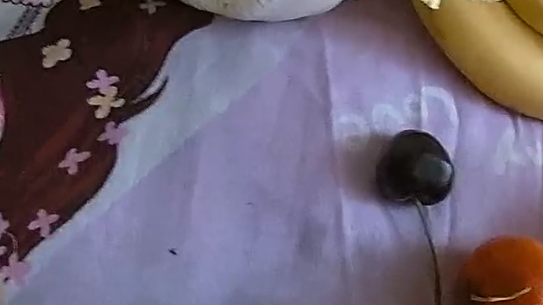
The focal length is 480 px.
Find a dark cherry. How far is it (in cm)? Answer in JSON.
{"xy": [413, 170], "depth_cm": 16.0}
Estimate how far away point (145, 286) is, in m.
0.145
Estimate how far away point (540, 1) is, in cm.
16.1
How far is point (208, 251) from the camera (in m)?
0.153
